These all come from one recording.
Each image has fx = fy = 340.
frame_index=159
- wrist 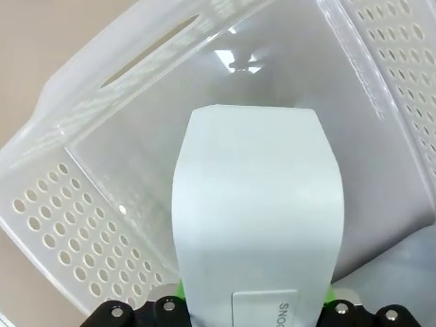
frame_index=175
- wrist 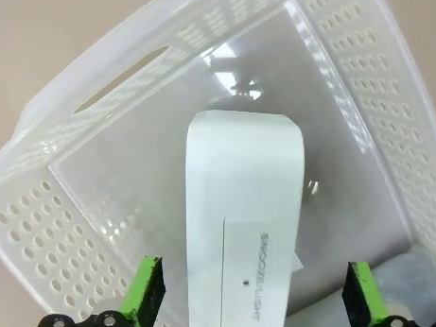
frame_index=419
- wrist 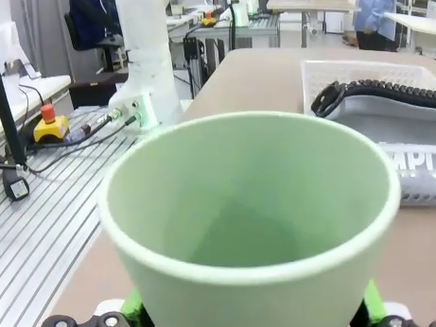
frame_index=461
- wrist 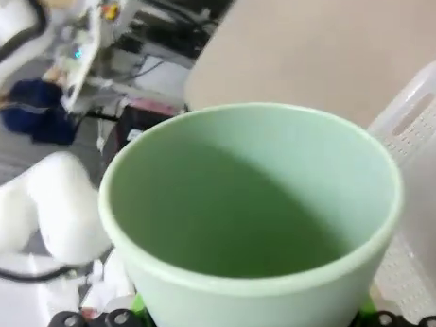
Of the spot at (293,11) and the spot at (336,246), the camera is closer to the spot at (336,246).
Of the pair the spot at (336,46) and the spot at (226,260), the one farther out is the spot at (336,46).
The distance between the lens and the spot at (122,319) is 9.9 centimetres.
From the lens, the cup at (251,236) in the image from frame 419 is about 15.2 centimetres away.
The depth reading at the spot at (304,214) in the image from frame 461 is 13.4 centimetres.
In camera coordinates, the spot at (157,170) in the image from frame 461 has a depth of 11.7 centimetres.
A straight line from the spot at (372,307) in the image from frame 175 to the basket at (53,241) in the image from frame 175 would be 17.6 centimetres long.
